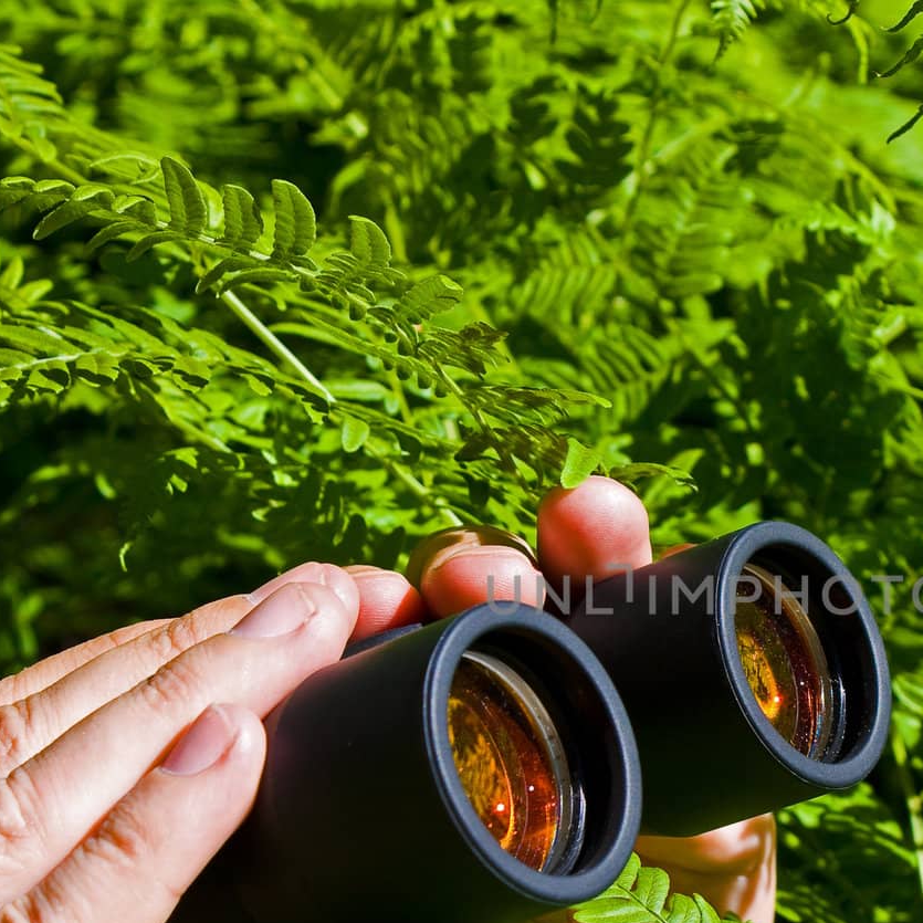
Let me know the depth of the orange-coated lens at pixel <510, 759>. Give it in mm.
436
